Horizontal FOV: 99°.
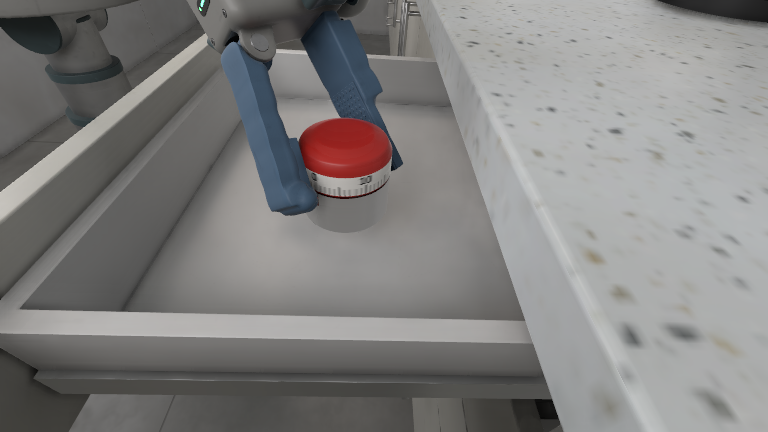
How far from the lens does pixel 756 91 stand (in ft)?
0.738

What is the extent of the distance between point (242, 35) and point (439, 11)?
23.5 centimetres

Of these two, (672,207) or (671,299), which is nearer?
(671,299)

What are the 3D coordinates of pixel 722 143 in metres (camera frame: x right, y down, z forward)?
(0.173, -0.037, 0.169)

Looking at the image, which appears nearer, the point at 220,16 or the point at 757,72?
the point at 220,16

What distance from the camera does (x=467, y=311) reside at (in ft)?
0.785

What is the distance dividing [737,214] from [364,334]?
0.525 ft

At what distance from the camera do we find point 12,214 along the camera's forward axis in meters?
0.165

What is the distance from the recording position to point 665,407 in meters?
0.076

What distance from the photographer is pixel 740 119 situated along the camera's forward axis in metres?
0.191

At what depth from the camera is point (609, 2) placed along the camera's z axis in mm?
425

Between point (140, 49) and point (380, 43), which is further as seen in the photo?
point (380, 43)

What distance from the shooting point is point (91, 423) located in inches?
29.59

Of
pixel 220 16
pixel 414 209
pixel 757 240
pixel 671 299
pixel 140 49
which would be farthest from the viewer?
pixel 140 49

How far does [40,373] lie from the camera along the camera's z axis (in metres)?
0.175

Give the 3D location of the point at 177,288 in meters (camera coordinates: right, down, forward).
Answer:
(-0.150, 0.053, 0.239)

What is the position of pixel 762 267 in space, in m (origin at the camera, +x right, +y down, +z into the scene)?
(0.125, 0.017, 0.108)

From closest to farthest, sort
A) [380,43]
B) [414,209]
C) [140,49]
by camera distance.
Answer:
[414,209] < [140,49] < [380,43]

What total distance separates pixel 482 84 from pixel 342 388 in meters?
0.200

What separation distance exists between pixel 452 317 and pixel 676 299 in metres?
0.151

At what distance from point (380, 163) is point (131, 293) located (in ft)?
0.653

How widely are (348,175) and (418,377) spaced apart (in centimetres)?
12.1

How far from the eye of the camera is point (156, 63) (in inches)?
88.23
